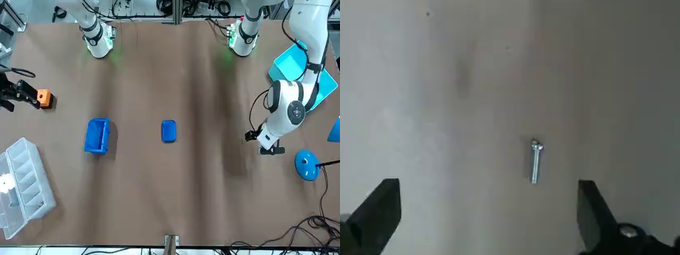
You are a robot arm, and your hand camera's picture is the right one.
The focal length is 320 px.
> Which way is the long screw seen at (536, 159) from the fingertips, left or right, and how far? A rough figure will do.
28 millimeters to the right or so.
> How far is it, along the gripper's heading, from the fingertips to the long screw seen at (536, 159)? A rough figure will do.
74 millimeters along the approach axis.
